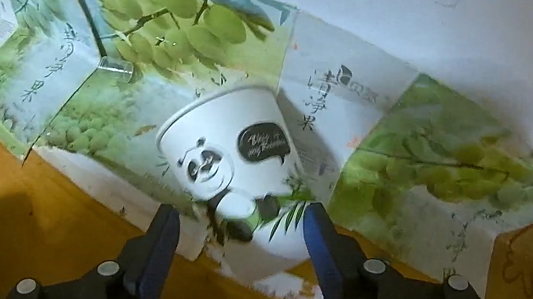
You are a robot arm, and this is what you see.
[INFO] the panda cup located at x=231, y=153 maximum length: 3.4 inches
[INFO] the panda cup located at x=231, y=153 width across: 2.1 inches
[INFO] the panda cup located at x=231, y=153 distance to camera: 4.9 inches
